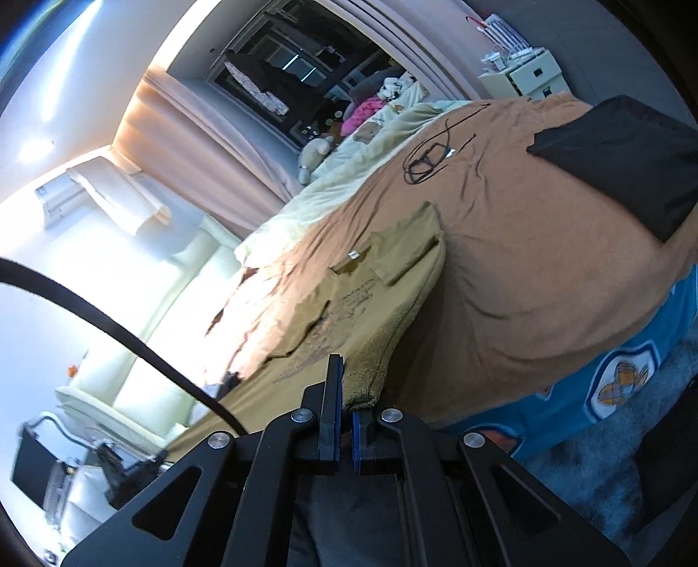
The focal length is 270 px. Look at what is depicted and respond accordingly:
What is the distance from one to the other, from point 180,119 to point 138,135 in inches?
15.72

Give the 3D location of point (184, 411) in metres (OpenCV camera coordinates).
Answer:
(-0.759, 0.542, 1.089)

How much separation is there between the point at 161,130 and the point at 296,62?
1.225 meters

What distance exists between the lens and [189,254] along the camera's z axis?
1669 millimetres

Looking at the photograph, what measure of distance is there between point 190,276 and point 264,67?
5.029 ft

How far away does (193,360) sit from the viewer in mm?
1286

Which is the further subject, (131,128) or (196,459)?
(131,128)

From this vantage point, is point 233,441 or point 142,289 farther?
point 142,289

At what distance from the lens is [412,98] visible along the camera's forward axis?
144.7 cm

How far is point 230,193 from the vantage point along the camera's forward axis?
5.725 feet

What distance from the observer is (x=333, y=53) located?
1.636 meters

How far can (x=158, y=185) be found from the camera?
164.9 cm

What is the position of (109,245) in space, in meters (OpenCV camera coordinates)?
(-1.415, -0.298, 1.219)

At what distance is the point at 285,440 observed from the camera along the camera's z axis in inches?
2.95

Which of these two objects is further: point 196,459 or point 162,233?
point 162,233

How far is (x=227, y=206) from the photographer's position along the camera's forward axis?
1814mm

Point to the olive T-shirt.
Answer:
(371, 301)

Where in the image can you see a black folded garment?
[620, 153]

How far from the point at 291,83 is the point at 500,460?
2209mm
